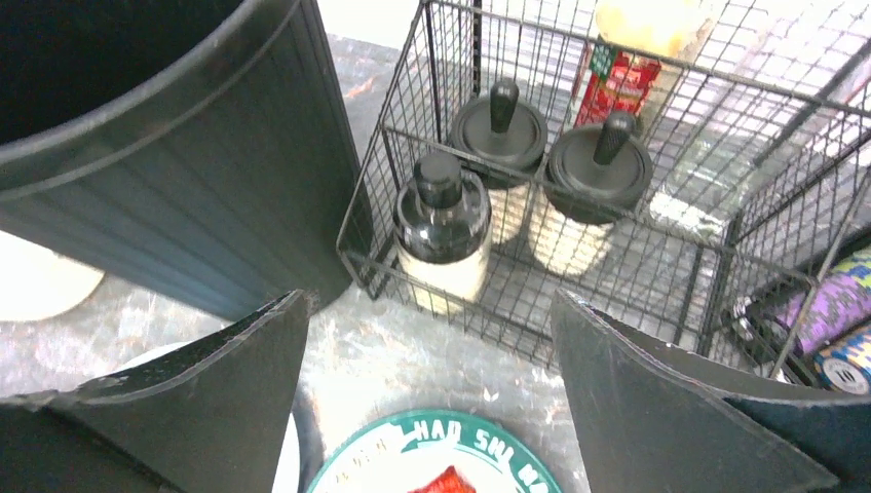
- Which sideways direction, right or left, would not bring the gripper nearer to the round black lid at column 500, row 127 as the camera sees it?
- left
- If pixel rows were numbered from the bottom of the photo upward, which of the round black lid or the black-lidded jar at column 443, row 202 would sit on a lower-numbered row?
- the black-lidded jar
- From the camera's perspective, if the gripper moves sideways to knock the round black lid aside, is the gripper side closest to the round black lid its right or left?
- right
